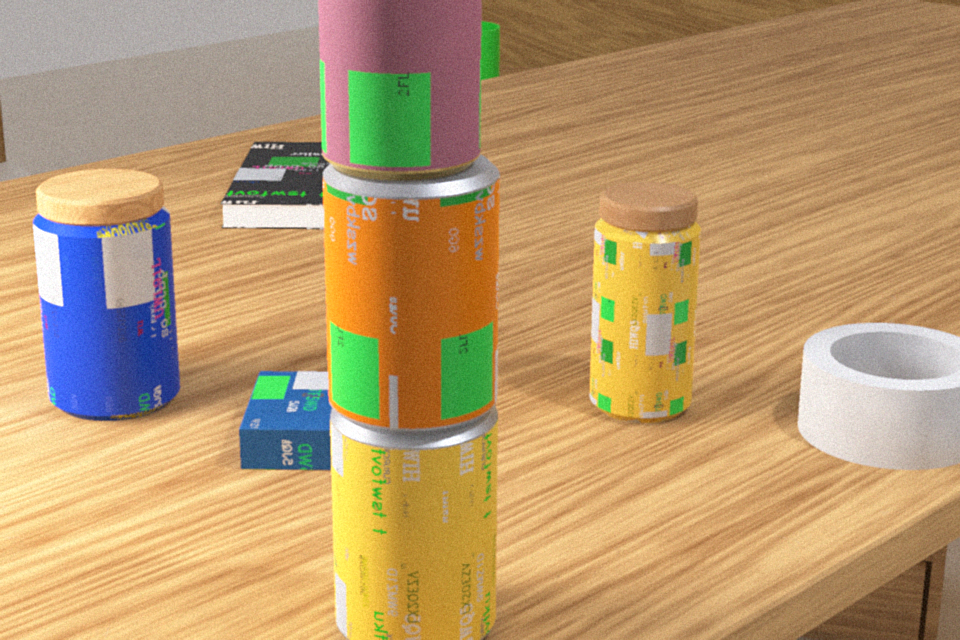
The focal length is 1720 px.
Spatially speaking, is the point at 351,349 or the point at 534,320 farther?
the point at 534,320

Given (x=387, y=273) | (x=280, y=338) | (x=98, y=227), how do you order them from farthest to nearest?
(x=280, y=338) > (x=98, y=227) > (x=387, y=273)

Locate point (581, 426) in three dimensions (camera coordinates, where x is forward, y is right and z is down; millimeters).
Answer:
(1008, 60, 63)

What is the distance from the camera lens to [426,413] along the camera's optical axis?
71.9 cm

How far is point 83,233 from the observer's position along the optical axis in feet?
3.169

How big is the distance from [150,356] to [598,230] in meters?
0.271

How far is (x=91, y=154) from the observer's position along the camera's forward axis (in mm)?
5084

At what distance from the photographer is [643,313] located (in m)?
0.983

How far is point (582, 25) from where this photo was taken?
18.951 feet

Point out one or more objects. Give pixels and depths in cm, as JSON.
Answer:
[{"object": "jar", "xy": [644, 301], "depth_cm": 98.0}]

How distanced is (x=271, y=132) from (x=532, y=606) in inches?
36.84

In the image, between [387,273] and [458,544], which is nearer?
[387,273]

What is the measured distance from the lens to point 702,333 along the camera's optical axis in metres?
1.154

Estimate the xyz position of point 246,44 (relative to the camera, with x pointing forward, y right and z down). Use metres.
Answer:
(6.642, -0.904, -1.067)

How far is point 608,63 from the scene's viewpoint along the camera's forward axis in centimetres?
197.4

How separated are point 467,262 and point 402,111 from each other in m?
0.069

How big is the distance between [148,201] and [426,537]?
33.4cm

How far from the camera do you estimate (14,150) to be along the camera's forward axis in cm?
512.1
